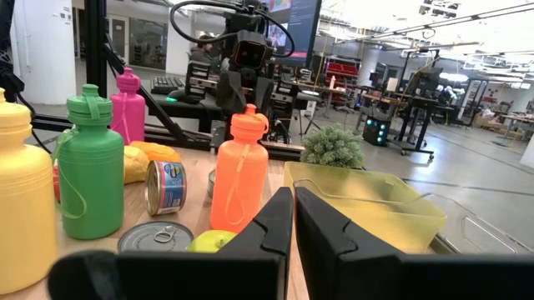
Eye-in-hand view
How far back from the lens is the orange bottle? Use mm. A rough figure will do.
369 millimeters
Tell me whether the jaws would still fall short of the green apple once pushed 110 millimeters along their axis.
Yep
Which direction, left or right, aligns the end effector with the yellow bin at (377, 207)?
Right
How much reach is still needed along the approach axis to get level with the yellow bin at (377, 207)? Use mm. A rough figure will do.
272 millimeters
